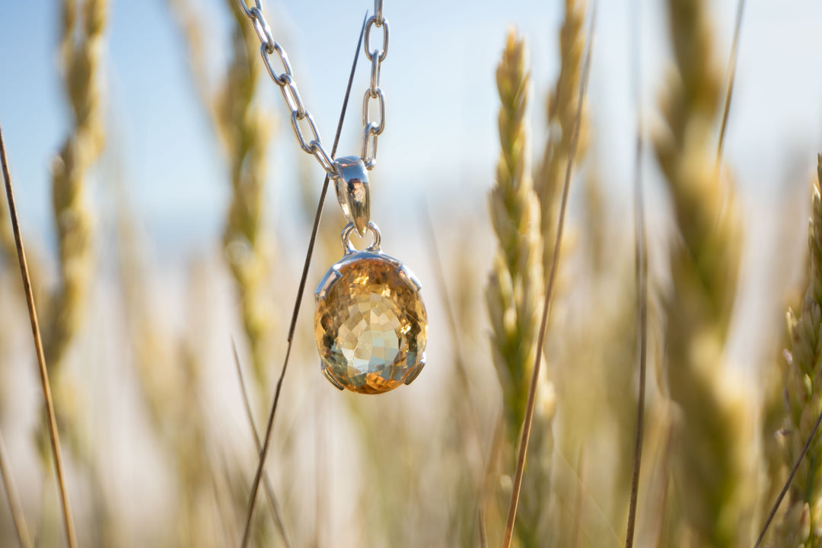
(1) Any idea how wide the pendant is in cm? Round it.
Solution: 1cm.
